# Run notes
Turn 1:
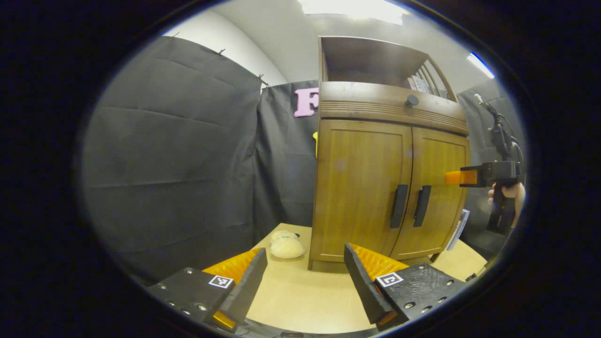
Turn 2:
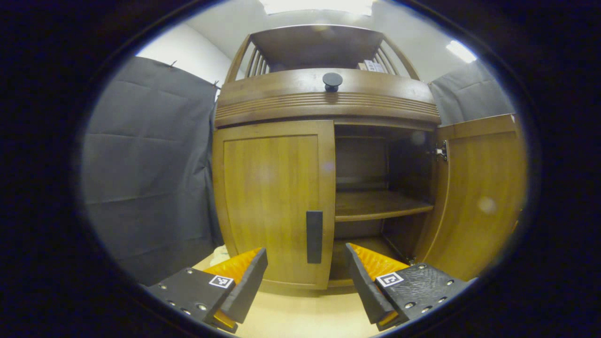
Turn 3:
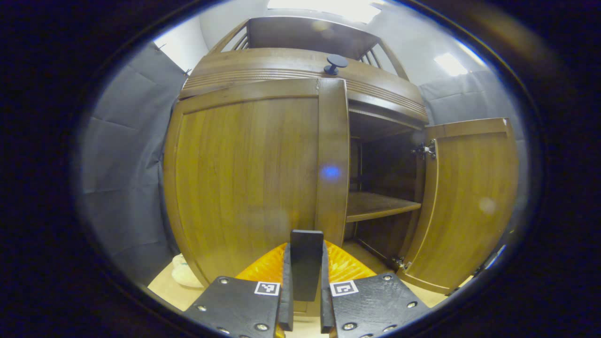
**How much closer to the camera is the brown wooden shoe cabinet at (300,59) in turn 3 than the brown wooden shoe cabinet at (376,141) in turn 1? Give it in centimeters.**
18.7 cm

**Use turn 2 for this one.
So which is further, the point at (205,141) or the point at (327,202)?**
the point at (205,141)

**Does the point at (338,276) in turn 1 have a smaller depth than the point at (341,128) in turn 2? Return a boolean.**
false

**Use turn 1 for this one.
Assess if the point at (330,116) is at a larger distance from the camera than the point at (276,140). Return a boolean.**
false

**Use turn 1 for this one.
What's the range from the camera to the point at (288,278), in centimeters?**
45.7 cm

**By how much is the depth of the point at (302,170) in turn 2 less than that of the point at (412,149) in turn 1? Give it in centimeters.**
7.7 cm

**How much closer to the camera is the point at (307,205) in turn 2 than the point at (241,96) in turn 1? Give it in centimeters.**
111.6 cm

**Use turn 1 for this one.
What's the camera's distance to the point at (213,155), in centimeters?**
118.2 cm

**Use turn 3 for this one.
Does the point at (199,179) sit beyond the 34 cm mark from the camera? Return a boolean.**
false

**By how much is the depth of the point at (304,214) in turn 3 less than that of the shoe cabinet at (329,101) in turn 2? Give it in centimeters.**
13.3 cm

